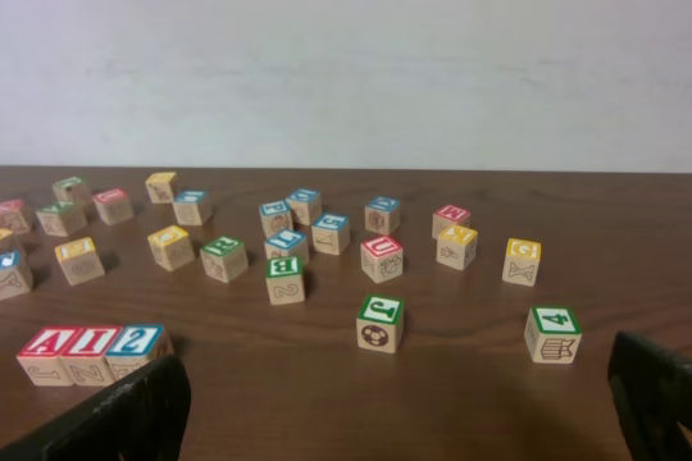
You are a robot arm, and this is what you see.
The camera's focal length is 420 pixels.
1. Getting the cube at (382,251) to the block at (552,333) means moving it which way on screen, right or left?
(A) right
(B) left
(A)
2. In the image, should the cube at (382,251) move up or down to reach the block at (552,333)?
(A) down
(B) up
(A)
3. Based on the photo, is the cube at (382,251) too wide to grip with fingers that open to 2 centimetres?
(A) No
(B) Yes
(B)
